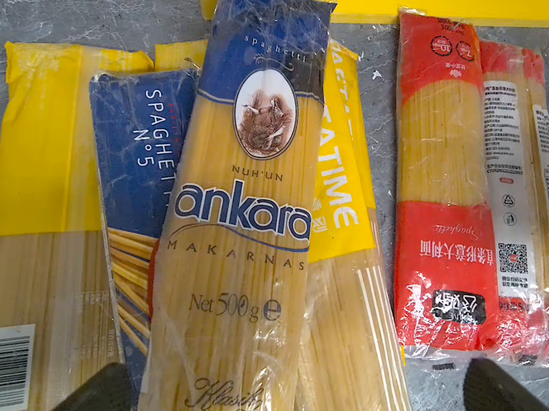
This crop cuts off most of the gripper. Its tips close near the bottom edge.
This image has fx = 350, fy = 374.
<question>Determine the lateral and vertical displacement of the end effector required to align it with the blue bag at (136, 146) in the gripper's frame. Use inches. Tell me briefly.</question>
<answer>About 3.5in left and 0.8in up.</answer>
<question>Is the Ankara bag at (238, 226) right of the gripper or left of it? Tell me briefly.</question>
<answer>I'd say left.</answer>
